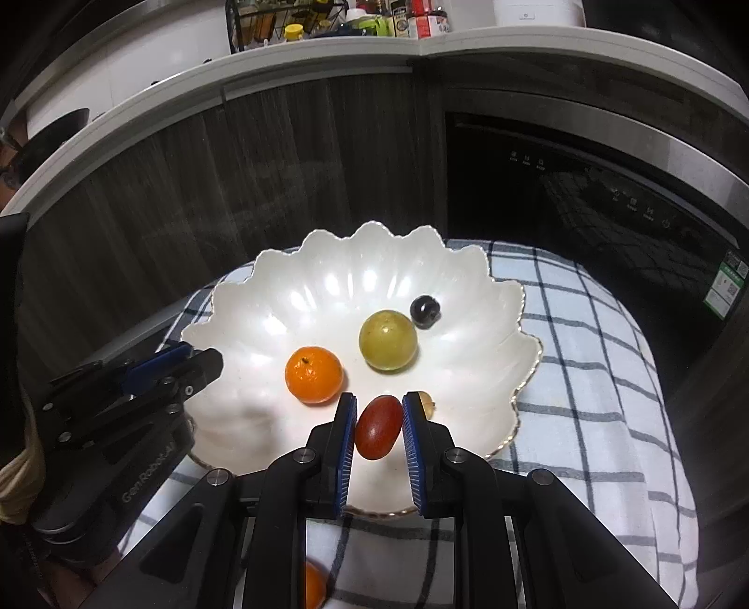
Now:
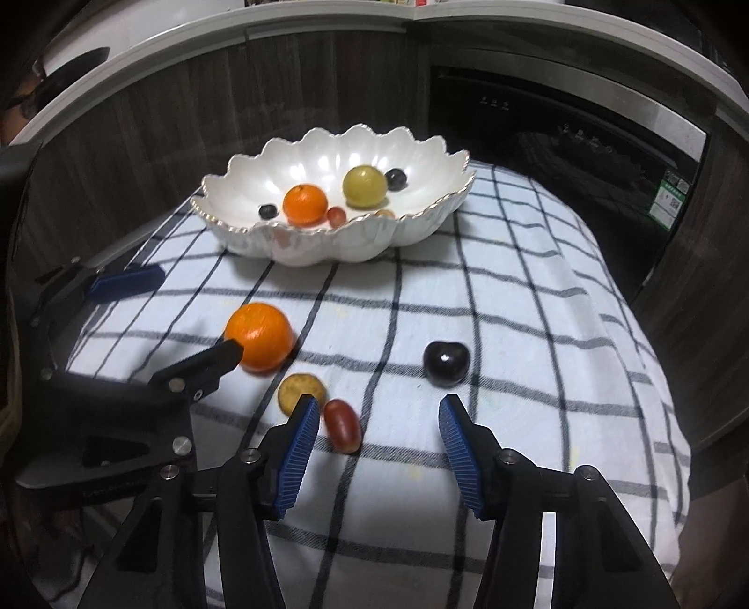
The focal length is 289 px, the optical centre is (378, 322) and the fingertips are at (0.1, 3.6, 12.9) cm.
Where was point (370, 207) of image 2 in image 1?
[397, 370]
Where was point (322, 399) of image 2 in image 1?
out of view
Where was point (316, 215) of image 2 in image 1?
[328, 393]
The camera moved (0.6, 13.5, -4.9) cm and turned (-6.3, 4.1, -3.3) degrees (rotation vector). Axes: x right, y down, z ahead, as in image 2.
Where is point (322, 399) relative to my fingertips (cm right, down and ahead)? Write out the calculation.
Match in image 1: out of view, so can't triangulate
Depth by eye ≈ 15.1 cm
Right of the camera = (x − centre x) × depth / focal length = (322 − 378) × 15.1 / 289 = -2.9 cm
Down from the camera = (y − centre y) × depth / focal length = (399 − 322) × 15.1 / 289 = 4.0 cm
From the fingertips = (right, down, depth) − fingertips = (-2.9, 4.0, 15.1) − (0.1, 3.6, 12.9) = (-3.0, 0.4, 2.2) cm
Between the fingers? no
